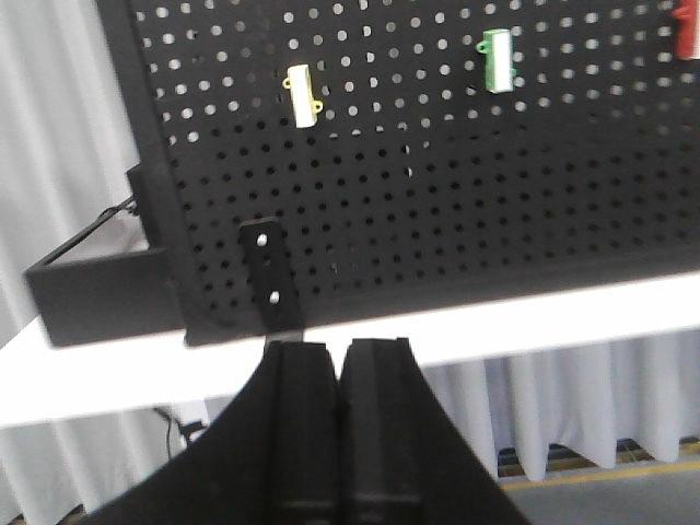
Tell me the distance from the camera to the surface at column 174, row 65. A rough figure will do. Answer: ~14 inches.
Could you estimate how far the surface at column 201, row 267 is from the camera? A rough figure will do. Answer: ~16 inches.
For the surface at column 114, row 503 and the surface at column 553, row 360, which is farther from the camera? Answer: The surface at column 553, row 360.
